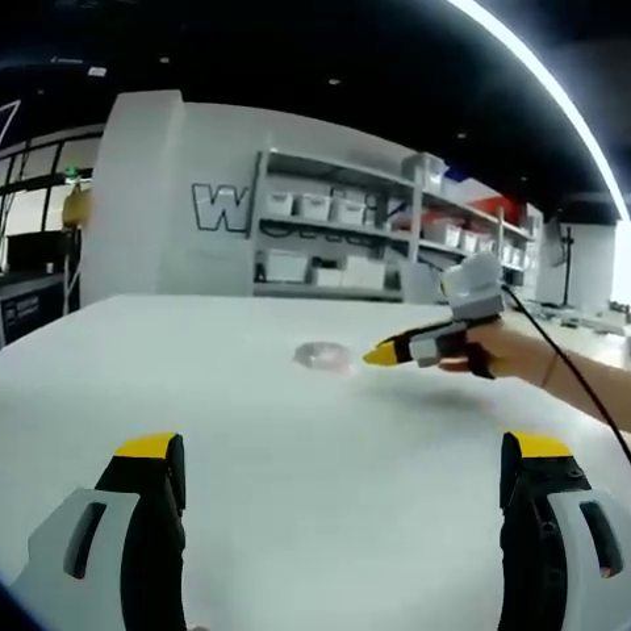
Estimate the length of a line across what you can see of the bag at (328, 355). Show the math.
True size ≈ 9.2 cm
Opposite edges: (294, 351), (351, 359)
Apparent size = √((351 - 294)² + (359 - 351)²) = 58 px
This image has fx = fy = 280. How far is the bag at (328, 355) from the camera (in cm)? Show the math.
Distance = focal length · true size / apparent size = 280 · 9.2 / 58 = 44.4 cm
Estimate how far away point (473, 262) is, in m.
0.289
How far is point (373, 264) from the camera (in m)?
2.631
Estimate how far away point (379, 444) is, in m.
0.236
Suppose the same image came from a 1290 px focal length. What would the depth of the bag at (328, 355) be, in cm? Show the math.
Distance = focal length · true size / apparent size = 1290 · 9.2 / 58 = 204.6 cm
